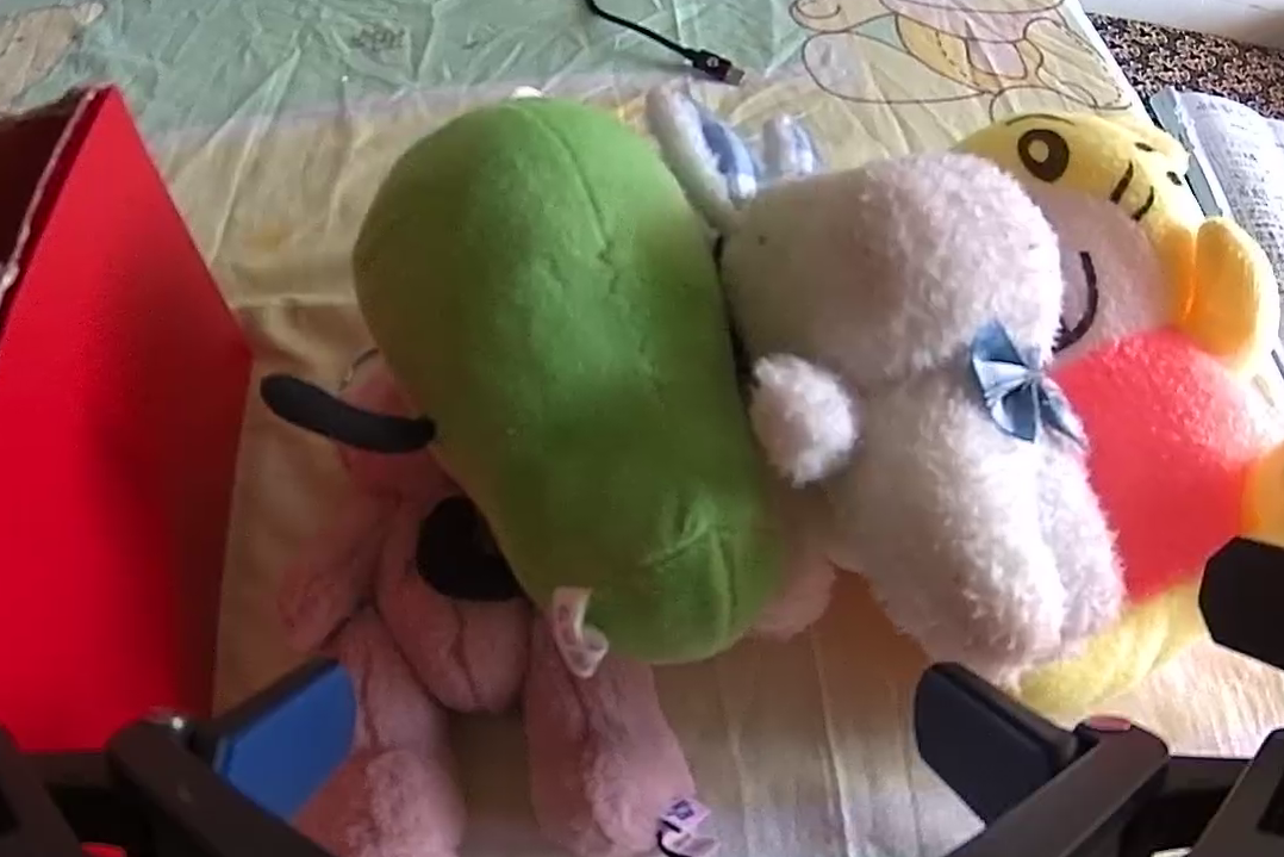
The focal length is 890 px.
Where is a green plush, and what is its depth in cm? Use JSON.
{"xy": [540, 292], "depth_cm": 16.6}
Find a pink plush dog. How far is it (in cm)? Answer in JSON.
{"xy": [421, 652], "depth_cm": 20.5}
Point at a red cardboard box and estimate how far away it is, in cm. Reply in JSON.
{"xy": [23, 249], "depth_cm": 15.9}
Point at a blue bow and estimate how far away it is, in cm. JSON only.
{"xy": [1022, 399], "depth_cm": 16.7}
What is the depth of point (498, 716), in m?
0.230
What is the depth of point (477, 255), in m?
0.168
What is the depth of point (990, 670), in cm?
15.2
